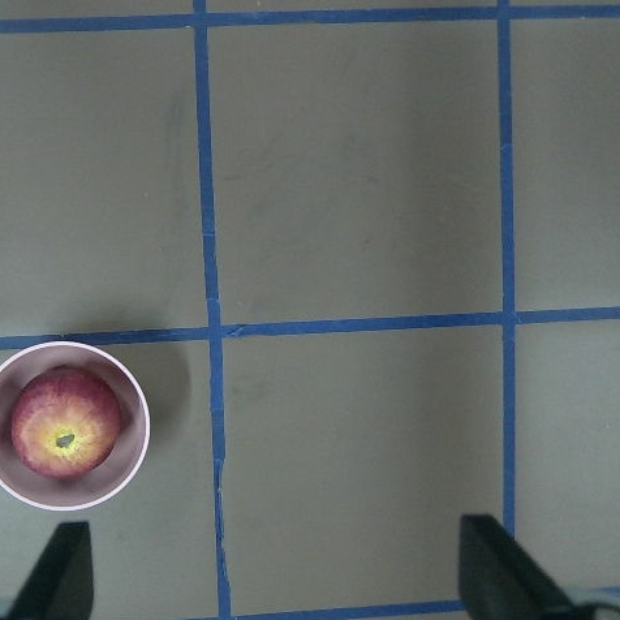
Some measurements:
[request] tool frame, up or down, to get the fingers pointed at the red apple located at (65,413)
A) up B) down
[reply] B
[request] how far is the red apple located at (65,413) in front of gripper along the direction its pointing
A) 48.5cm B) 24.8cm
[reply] B
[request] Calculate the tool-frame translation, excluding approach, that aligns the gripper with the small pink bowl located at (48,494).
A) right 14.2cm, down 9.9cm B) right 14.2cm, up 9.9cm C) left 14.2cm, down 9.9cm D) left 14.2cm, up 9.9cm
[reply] C
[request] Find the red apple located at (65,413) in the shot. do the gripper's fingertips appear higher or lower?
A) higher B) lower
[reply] B
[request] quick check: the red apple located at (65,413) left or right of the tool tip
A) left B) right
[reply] A
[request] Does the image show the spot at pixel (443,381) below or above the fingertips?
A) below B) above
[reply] B
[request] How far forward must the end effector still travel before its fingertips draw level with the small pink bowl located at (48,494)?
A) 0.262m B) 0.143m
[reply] A
